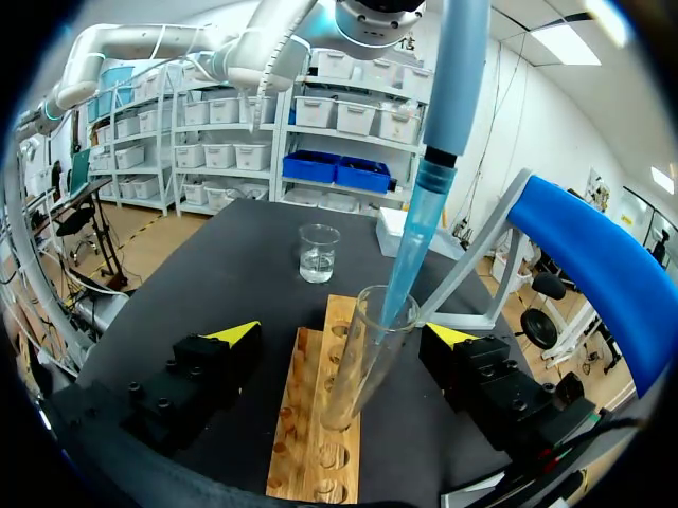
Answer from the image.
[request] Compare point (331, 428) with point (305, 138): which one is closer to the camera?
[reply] Point (331, 428).
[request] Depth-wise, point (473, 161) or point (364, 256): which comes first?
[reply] Point (364, 256).
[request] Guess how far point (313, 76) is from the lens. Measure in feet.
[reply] Approx. 4.2 ft.
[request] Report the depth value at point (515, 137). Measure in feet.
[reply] Approx. 5.9 ft.
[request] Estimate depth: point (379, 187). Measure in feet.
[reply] Approx. 5.5 ft.
